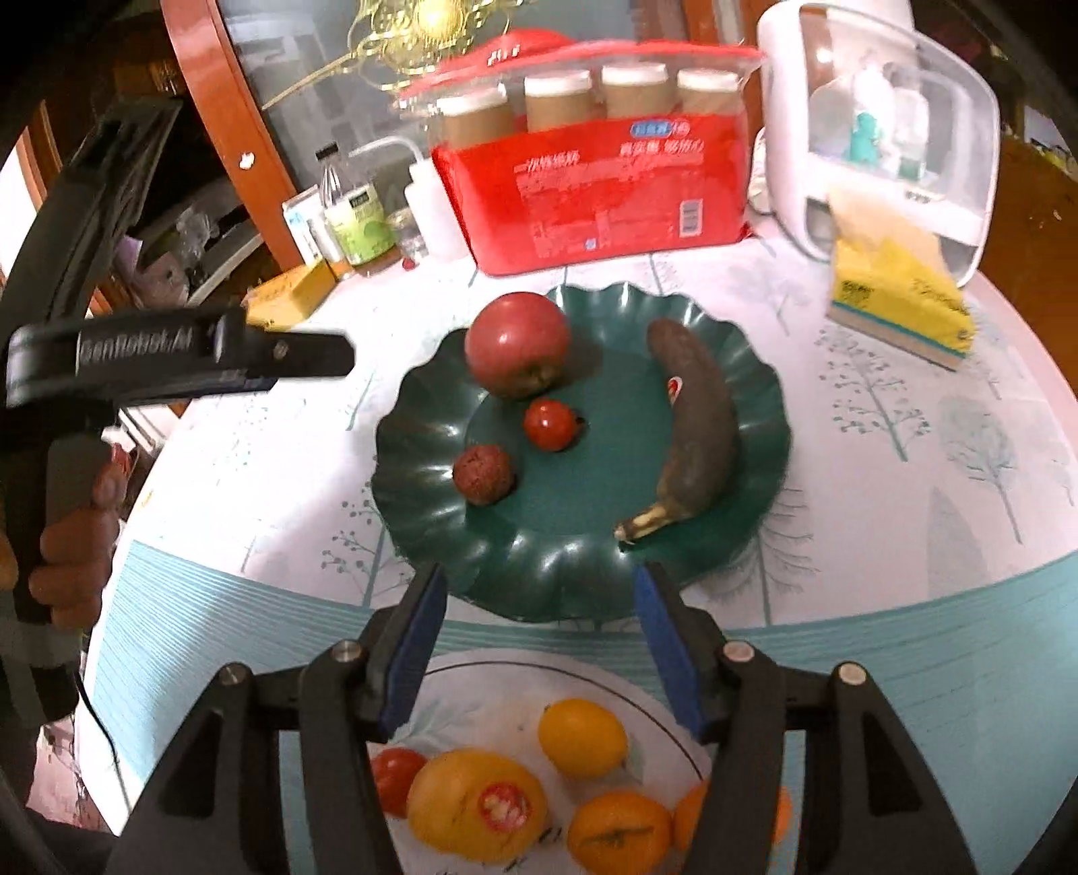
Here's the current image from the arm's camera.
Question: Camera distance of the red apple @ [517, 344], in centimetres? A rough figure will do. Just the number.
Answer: 23

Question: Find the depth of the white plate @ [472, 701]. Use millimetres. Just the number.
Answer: 169

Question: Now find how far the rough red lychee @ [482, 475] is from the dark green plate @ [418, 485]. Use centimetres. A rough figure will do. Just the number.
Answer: 5

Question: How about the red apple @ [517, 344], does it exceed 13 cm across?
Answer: No

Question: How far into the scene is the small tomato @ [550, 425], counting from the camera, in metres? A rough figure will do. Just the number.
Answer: 0.22

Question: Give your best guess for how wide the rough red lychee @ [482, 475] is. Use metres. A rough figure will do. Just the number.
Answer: 0.03

